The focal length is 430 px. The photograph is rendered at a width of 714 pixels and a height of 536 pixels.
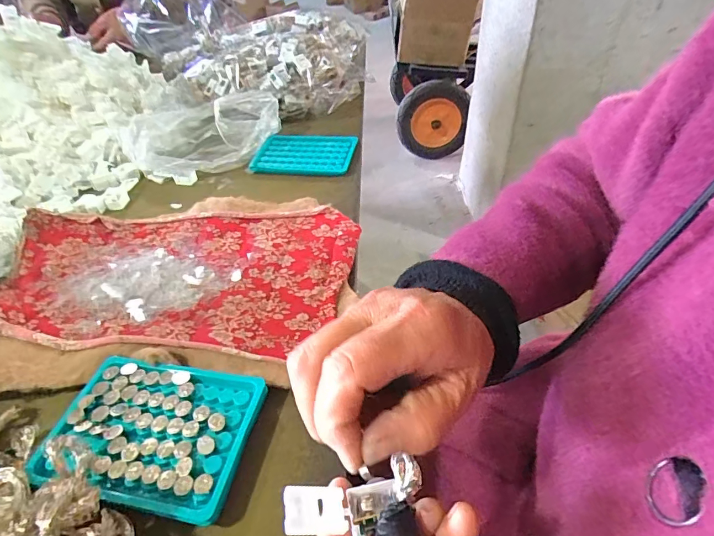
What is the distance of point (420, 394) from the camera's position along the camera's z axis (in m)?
0.199

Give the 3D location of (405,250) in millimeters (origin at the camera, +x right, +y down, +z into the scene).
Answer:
(169, -62, 1482)

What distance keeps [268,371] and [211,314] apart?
0.284ft

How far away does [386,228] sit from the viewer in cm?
153.9

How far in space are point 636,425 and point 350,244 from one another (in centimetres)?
27.8

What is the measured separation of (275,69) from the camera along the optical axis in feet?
2.025

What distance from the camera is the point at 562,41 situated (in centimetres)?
100.7

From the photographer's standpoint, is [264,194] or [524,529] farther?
[264,194]

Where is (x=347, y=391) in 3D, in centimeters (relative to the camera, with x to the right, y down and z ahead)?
(-0.4, 5.2, 17.9)

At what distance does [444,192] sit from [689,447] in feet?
5.114

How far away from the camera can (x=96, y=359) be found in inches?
13.31

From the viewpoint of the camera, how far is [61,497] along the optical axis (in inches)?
8.52

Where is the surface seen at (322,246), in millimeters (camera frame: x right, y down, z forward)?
(-35, -22, 428)

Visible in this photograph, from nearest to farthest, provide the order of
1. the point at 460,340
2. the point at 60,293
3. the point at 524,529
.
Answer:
the point at 460,340, the point at 524,529, the point at 60,293

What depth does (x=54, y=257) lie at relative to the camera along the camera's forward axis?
0.436 metres

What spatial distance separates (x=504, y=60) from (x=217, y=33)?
2.380 ft

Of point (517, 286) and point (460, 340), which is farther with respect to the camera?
point (517, 286)

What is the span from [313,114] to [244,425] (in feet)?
1.637

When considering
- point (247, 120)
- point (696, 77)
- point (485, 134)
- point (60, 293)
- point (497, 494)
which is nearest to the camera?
point (696, 77)

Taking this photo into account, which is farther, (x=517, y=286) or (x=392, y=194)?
(x=392, y=194)

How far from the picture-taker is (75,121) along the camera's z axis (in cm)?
59.3

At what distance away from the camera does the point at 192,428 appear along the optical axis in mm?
282

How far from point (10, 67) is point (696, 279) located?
809mm
